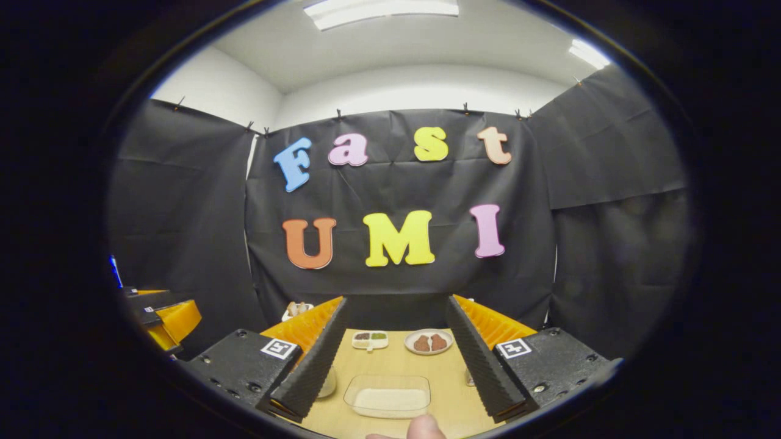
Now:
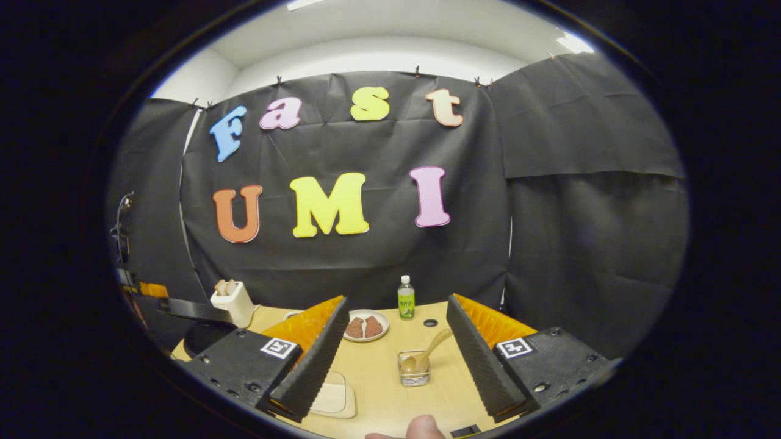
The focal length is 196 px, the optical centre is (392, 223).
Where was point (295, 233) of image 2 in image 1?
[368, 262]
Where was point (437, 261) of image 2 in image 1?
[493, 287]
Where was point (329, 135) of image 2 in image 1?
[397, 174]
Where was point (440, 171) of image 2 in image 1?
[496, 207]
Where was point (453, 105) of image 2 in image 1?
[501, 142]
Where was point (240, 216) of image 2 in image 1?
[312, 245]
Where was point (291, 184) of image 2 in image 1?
[365, 219]
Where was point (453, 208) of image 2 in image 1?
[506, 240]
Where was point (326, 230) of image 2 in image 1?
[396, 261]
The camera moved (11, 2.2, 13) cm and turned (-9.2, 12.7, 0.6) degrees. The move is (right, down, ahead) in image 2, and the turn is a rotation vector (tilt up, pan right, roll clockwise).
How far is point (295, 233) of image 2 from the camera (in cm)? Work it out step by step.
Match in image 1: (368, 262)
Lens distortion: too large to triangulate
Depth ~ 83.9 cm
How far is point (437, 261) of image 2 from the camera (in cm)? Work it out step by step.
Match in image 1: (493, 287)
Lens distortion: too large to triangulate
Depth ~ 94.1 cm
